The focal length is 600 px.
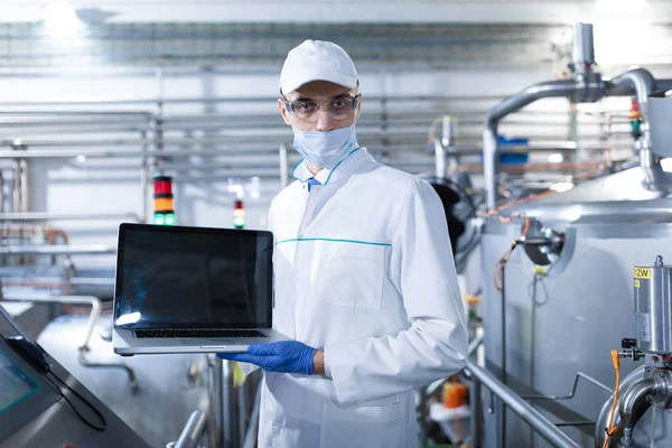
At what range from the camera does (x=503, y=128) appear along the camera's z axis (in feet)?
15.3

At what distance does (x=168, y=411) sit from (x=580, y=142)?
3.71m

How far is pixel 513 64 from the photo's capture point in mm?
4418

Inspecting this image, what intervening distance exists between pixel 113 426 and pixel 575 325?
1.12 meters

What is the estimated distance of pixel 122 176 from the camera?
3.92 meters

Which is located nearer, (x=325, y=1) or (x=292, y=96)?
(x=292, y=96)

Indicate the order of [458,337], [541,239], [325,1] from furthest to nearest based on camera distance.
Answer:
[325,1]
[541,239]
[458,337]

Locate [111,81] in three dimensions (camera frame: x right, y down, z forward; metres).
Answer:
(-1.21, -0.77, 3.23)

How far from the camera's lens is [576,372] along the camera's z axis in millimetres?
1549

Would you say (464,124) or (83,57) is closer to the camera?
(83,57)

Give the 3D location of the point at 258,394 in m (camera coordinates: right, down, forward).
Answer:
(-0.29, 0.63, 2.19)

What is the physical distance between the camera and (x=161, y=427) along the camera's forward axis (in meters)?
1.95

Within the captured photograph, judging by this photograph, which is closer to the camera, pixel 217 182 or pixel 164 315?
pixel 164 315

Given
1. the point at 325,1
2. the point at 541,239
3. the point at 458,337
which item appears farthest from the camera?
the point at 325,1

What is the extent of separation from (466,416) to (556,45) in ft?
8.49

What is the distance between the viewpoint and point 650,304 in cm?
102

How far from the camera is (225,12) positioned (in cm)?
371

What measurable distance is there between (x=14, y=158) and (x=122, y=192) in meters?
1.85

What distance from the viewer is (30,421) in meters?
0.88

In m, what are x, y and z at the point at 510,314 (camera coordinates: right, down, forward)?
(0.55, 0.29, 1.89)

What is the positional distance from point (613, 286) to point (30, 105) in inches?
65.7

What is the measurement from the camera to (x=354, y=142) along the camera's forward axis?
1.12 metres

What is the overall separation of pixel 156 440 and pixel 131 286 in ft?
3.47
